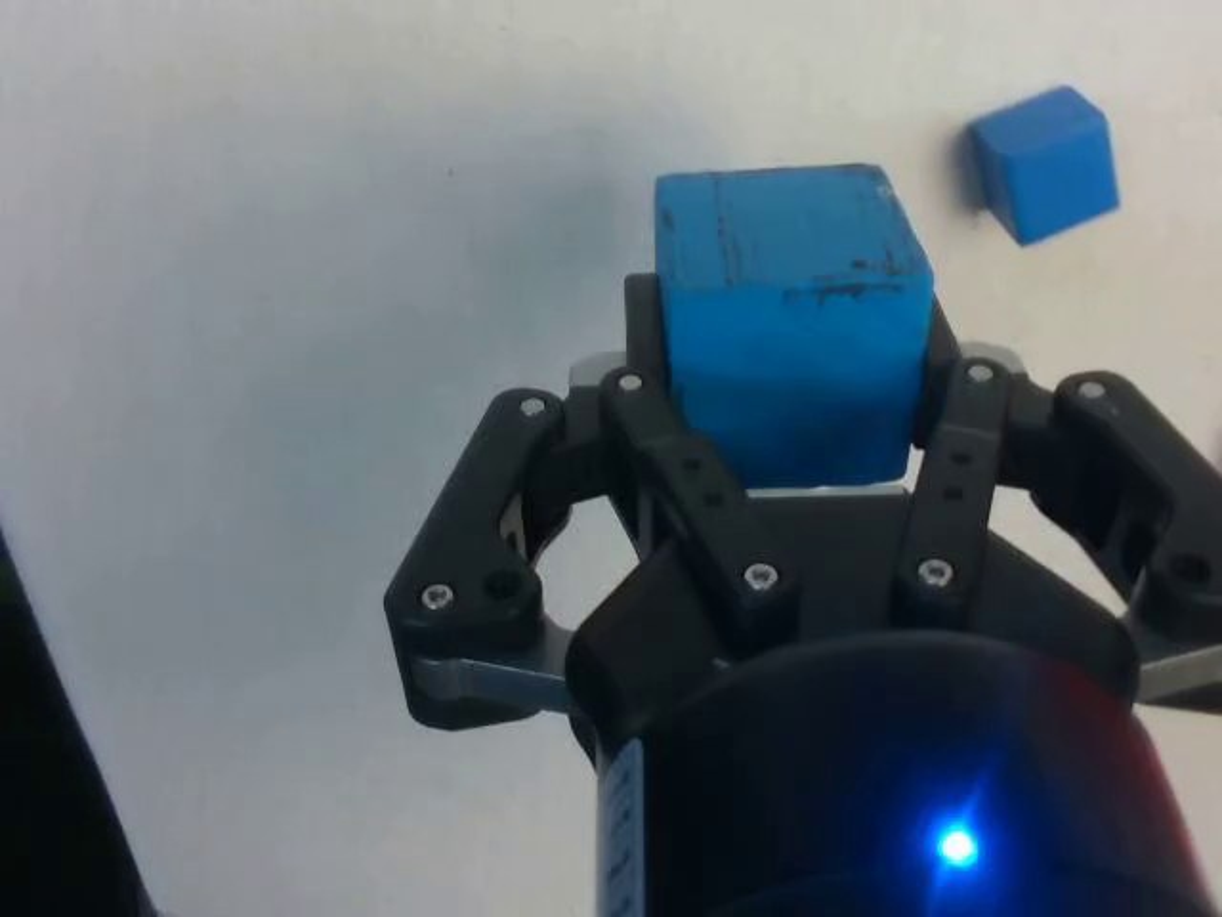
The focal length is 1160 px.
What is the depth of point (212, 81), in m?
0.332
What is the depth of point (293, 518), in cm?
42.3
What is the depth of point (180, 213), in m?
0.354
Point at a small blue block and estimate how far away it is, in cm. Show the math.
Position in the image: (1045, 167)
Endpoints: (1023, 101), (1071, 225)
Size in pixels = √((1071 − 1023)² + (225 − 101)²) = 133 px
True size ≈ 3.9 cm
Depth = focal length × true size ÷ size in pixels = 1160 × 3.9 ÷ 133 = 34.0 cm
